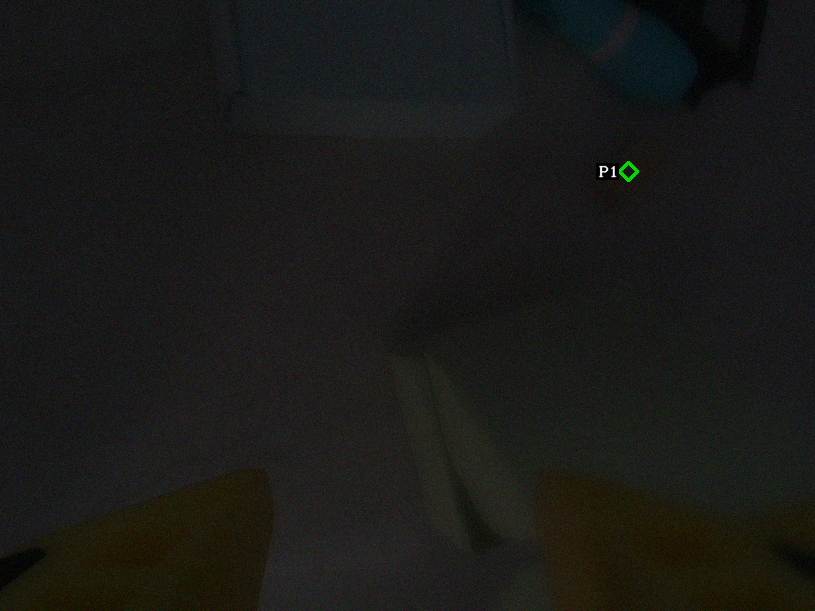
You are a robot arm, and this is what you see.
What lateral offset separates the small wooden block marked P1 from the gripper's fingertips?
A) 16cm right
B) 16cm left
A
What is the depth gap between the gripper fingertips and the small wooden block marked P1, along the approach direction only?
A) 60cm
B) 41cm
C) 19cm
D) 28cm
D
